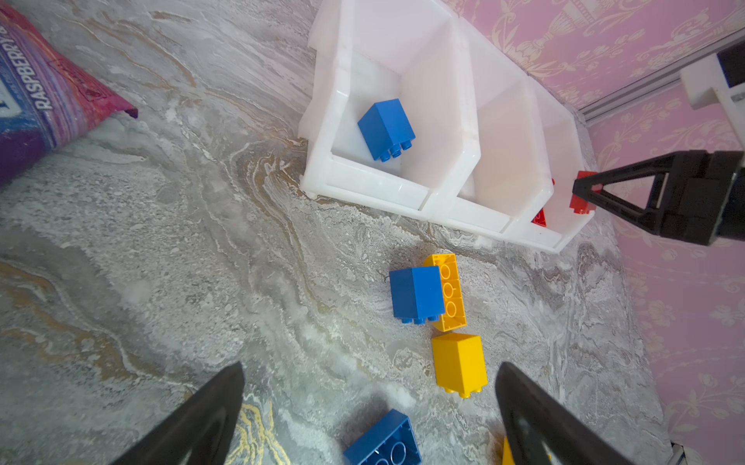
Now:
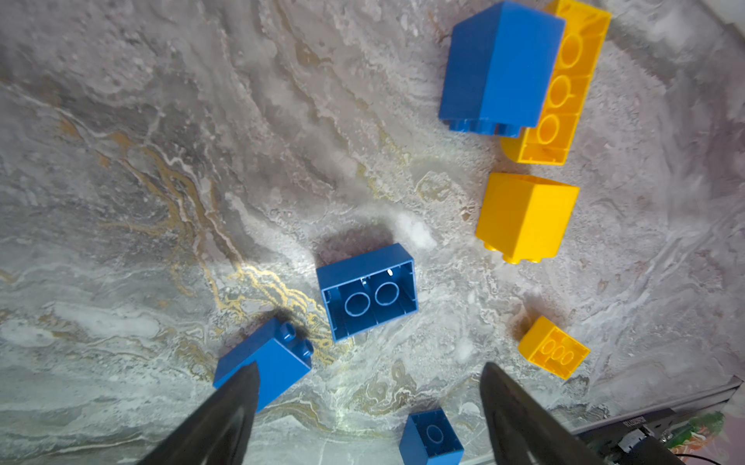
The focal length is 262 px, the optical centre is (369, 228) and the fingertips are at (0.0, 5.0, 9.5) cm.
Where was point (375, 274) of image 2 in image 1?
[385, 441]
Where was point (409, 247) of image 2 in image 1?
[399, 409]
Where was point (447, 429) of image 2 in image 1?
out of view
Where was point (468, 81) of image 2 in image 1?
[407, 301]
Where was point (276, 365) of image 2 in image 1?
out of view
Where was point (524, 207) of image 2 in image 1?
[457, 357]
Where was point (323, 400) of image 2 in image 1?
out of view
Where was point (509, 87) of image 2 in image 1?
[426, 300]
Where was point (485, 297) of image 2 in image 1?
[461, 434]
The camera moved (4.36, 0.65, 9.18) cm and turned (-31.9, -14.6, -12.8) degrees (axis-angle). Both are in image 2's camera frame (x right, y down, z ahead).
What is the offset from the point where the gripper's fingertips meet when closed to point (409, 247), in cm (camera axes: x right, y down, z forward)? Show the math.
Match in image 1: (399, 409)
Lens distortion: small, but non-square pixels can throw off triangulation
Depth ≈ 15.7 cm
Right of the camera = (x - centre x) × depth / focal length = (409 - 369) × 15.7 / 262 = 2.4 cm
Down from the camera = (y - centre y) × depth / focal length = (247 - 228) × 15.7 / 262 = 1.1 cm
From the fingertips = (right, down, depth) - fingertips = (2.4, 1.1, 15.7) - (0.0, 5.0, 9.5) = (2.4, -3.9, 6.2) cm
Is that point where the fingertips would close? no
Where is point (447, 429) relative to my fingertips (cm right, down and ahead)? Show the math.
Match in image 1: out of view, so can't triangulate
Depth ≈ 20.7 cm
Right of the camera ≈ 6.2 cm
Down from the camera ≈ 15.0 cm
From the fingertips = (right, down, depth) - fingertips = (6.2, 15.0, 20.7) - (0.0, 5.0, 9.5) = (6.2, 10.0, 11.2) cm
Is that point where the fingertips would close? no
